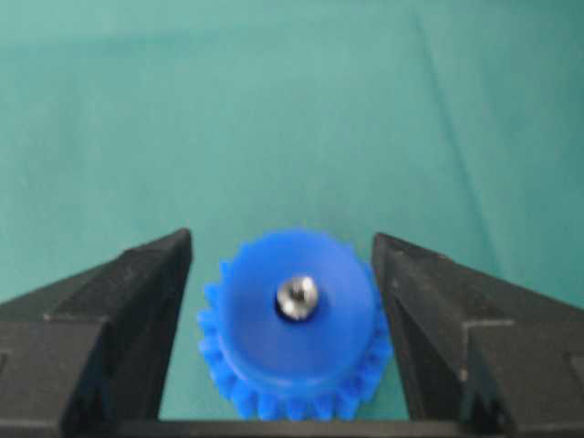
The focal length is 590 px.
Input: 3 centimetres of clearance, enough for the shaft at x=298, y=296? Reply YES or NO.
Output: YES
